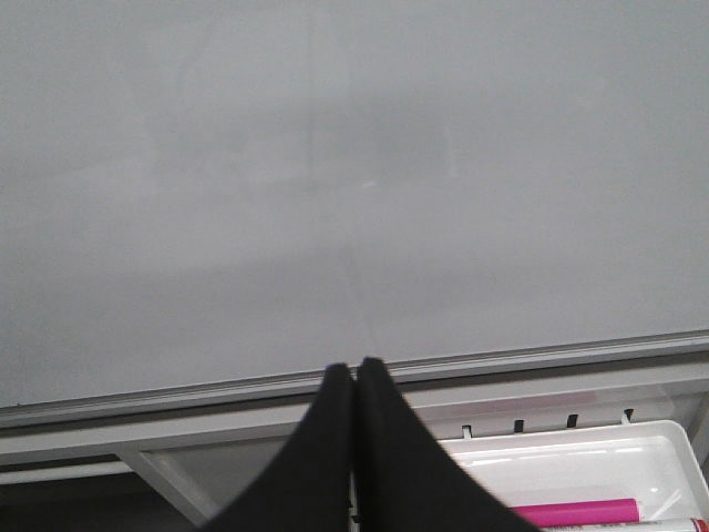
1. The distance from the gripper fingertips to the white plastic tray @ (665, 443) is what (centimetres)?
39.4
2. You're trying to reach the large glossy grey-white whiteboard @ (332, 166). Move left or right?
left
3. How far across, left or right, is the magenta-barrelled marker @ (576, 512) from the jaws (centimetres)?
right by 15.7
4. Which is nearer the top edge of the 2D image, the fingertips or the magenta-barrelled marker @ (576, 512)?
The fingertips
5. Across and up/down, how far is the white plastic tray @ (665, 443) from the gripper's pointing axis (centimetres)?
right by 23.5, then down by 20.9
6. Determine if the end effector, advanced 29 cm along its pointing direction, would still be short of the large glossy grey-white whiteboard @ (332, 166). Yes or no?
No
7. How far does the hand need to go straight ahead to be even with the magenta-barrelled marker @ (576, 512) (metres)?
0.199
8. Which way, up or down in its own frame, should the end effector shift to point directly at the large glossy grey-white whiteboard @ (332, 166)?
up
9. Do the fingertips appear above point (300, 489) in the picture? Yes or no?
Yes
